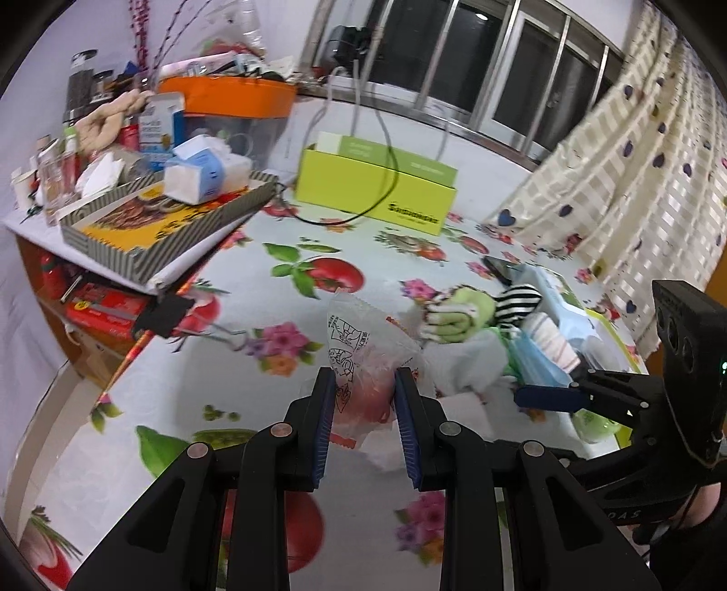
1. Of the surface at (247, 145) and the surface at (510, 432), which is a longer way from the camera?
the surface at (247, 145)
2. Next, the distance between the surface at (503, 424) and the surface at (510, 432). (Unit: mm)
10 millimeters
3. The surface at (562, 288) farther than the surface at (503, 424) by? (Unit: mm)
114 millimeters
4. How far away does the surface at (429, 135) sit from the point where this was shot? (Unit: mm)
541 millimeters
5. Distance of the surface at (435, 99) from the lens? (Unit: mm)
565 millimeters
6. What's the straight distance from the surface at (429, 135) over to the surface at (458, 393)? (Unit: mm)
571 millimeters
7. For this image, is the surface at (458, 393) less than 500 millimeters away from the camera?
yes
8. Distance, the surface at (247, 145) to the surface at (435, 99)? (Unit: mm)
485 millimeters
